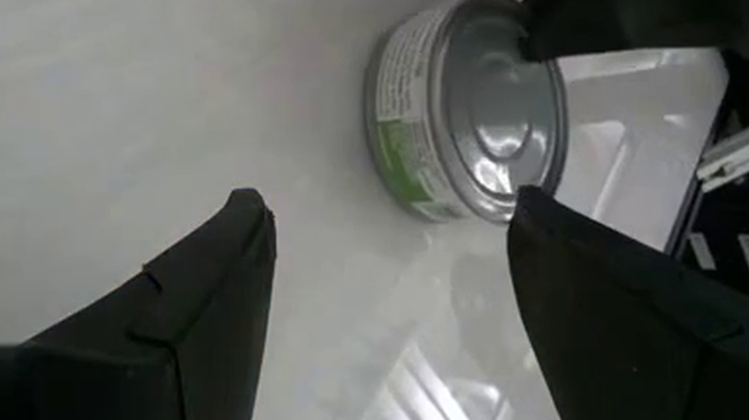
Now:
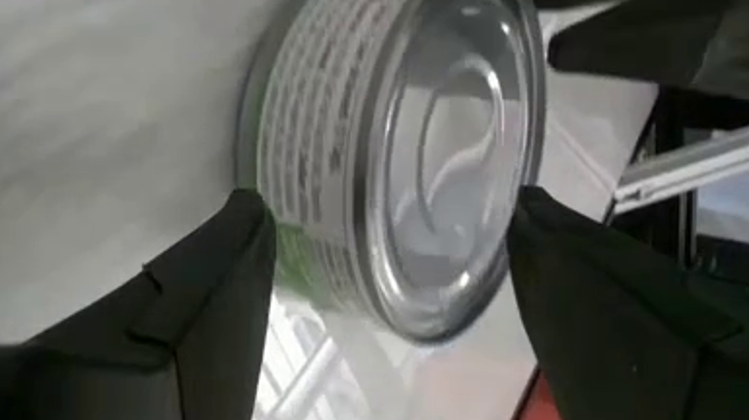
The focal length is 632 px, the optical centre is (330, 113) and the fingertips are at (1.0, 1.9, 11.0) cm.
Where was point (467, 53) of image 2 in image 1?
[487, 50]
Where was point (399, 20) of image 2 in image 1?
[436, 40]
